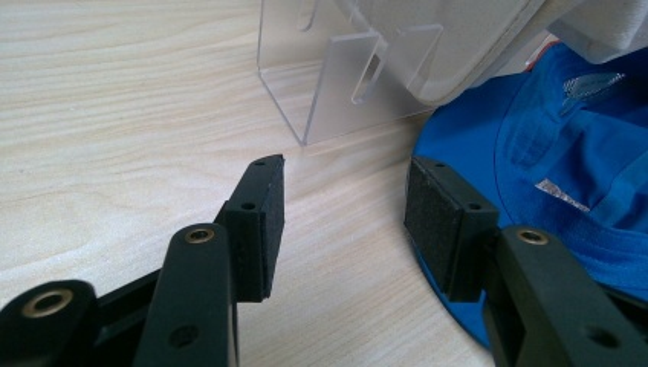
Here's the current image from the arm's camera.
The blue cap near (566, 167) is at a depth of 20.0 centimetres.
The camera sees pixel (315, 256) at a depth of 15.1 centimetres.
Looking through the camera, pixel (564, 84) is about 21.0 centimetres away.
